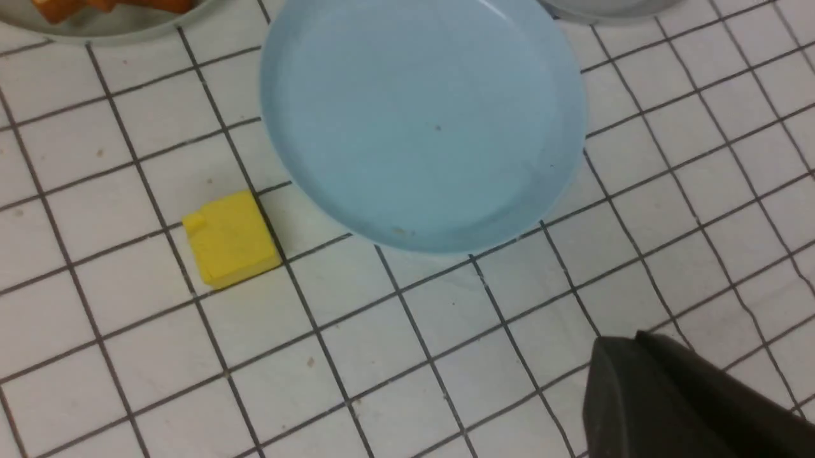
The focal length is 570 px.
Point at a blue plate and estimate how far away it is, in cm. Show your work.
Pixel: (420, 115)
Edges: (265, 127), (586, 127)
Size in pixels = 586 − 265 = 321 px
Real size ≈ 19.3 cm
Distance = focal length × real size ÷ size in pixels = 570 × 19.3 ÷ 321 = 34.3 cm
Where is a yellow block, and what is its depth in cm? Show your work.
Pixel: (230, 239)
Edges: (214, 201), (245, 279)
Size in pixels = √((245 − 214)² + (279 − 201)²) = 84 px
Real size ≈ 4.3 cm
Distance = focal length × real size ÷ size in pixels = 570 × 4.3 ÷ 84 = 29.2 cm
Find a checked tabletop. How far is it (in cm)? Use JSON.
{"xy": [394, 356], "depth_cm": 31.2}
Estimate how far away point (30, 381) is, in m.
0.276
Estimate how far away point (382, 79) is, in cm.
34.9
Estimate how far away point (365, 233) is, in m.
0.317
